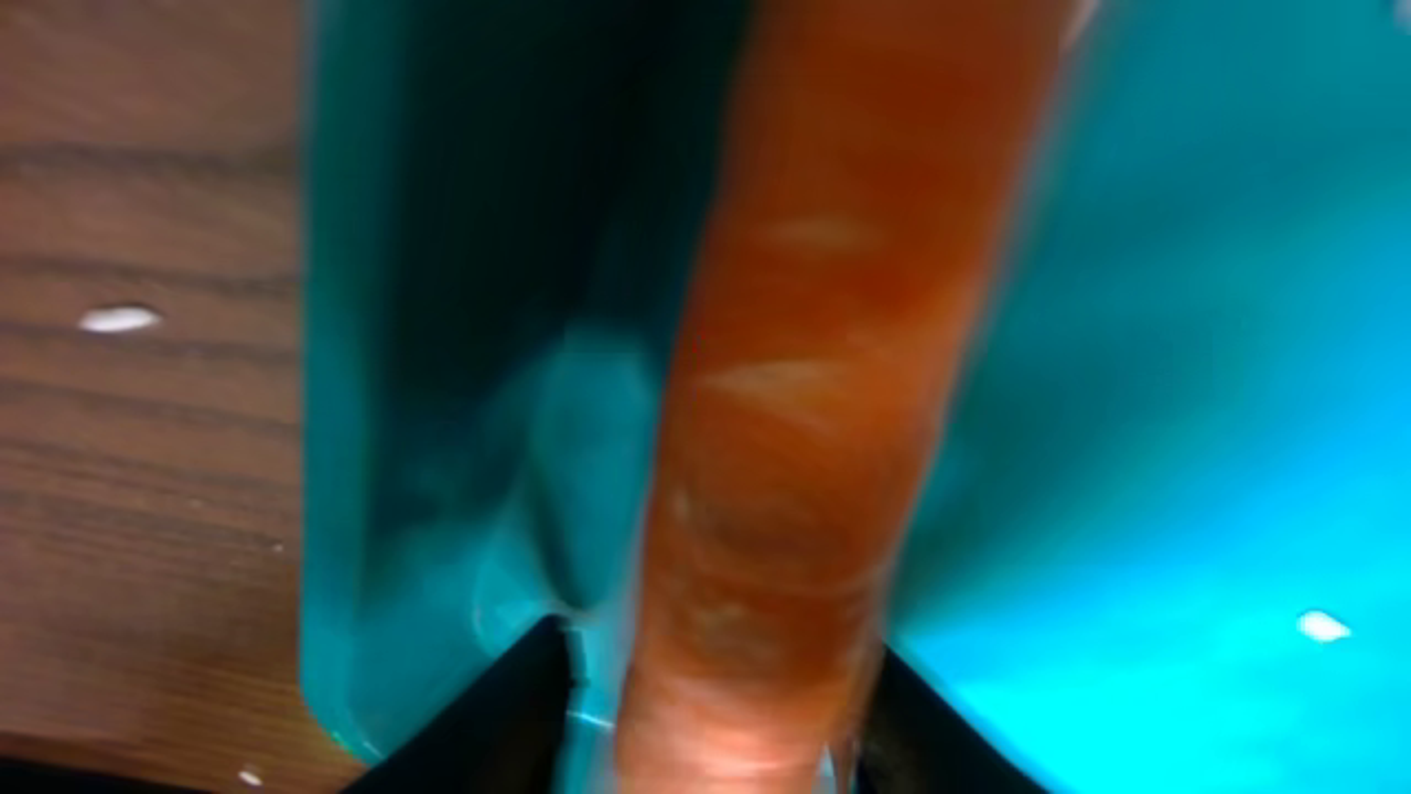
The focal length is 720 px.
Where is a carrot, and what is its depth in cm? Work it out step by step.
Pixel: (770, 420)
Endpoints: (678, 343), (941, 424)
Size in pixels = √((941 - 678)² + (424 - 343)²) = 275 px
Real size ≈ 2.5 cm
Depth = focal length · real size / size in pixels = 720 · 2.5 / 275 = 6.5 cm
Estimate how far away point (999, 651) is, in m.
0.092
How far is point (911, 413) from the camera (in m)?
0.063
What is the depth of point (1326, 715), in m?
0.093
